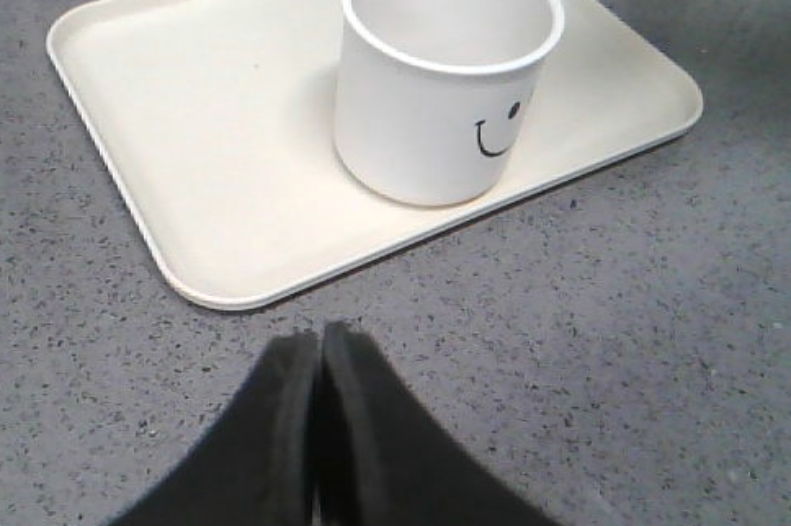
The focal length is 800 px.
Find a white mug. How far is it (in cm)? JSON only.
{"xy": [453, 25], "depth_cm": 38.7}
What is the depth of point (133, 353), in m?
0.318
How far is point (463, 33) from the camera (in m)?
0.386
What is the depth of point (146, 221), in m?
0.359
